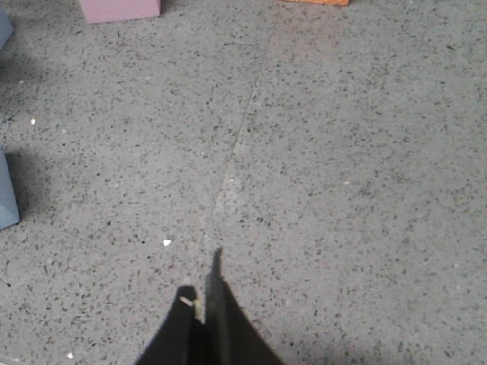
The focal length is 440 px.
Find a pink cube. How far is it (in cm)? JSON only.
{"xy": [110, 12], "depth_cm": 35.5}
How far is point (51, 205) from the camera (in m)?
0.283
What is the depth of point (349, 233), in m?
0.250
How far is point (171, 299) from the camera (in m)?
0.243
